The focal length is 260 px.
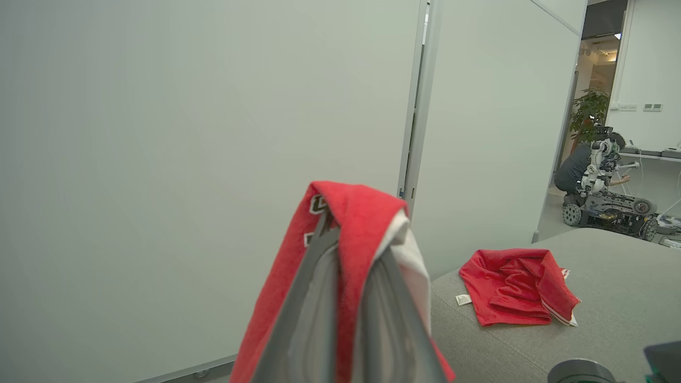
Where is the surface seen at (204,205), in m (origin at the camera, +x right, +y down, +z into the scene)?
(-0.286, 0.046, 0.540)

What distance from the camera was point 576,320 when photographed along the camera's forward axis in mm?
454

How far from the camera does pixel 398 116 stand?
0.75m

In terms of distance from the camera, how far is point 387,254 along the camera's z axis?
0.243ft

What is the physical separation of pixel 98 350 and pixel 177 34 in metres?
0.64

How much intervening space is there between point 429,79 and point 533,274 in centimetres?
57.1

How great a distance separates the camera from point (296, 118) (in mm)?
598

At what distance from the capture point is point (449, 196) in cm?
93.4

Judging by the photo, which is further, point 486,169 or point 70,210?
point 486,169

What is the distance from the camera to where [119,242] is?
0.48 metres

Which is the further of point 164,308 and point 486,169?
point 486,169

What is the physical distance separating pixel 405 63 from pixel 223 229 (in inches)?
24.95

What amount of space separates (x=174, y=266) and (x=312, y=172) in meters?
0.36

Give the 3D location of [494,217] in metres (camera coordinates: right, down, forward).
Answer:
(0.660, 0.147, 1.109)

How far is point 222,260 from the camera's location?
23.06 inches

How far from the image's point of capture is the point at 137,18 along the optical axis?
41.2cm

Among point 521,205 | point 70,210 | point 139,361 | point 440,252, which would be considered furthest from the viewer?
point 521,205

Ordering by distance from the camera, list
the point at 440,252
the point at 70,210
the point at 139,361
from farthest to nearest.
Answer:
the point at 440,252 → the point at 139,361 → the point at 70,210

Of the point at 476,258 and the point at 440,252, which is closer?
the point at 476,258

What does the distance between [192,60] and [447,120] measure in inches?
28.55

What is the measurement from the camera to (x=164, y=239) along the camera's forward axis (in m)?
0.52

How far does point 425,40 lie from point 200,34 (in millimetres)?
582

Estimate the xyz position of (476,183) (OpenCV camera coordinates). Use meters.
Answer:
(0.522, 0.000, 0.996)
